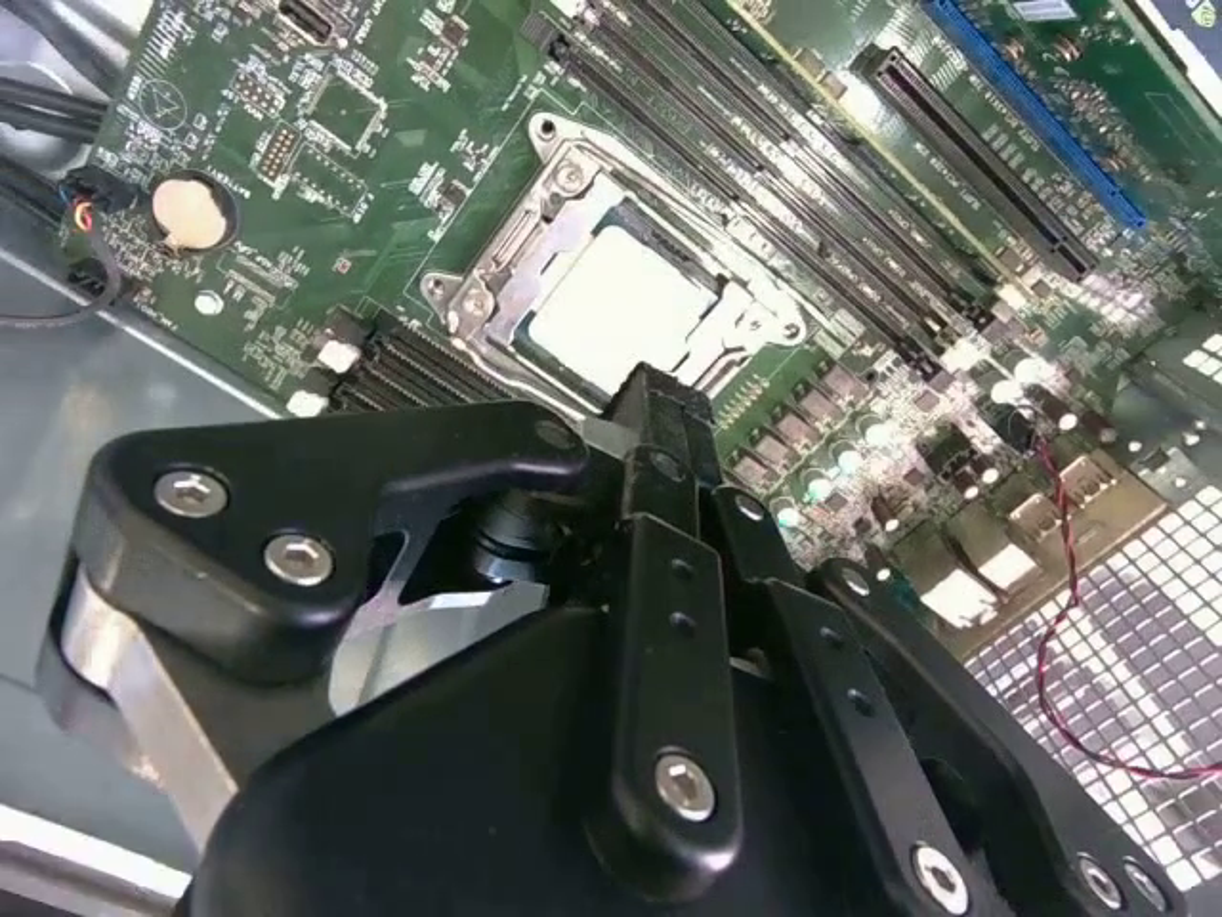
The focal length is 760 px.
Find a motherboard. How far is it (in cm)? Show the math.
Position in the image: (902, 228)
Endpoints: (144, 313), (1198, 313)
Span in the image = 1198 − 144 = 1054 px
Physical span ≈ 33.2 cm
Depth = focal length × physical span / span in the image = 760 × 33.2 / 1054 = 23.9 cm
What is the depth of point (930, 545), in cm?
26.8
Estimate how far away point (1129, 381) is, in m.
0.249
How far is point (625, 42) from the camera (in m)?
0.196
